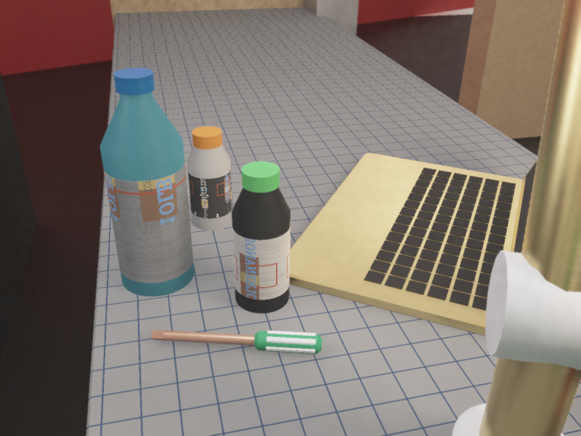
Along the camera's viewing axis, the screwdriver at [257, 341] is 45.1 centimetres out.
The camera is separated from the bottle at [209, 180] by 58.8 centimetres.
From the lens, the spot at [261, 30] is about 147.2 centimetres away.
From the bottle at [209, 180] to the screwdriver at [257, 341] it is 20.0 centimetres.
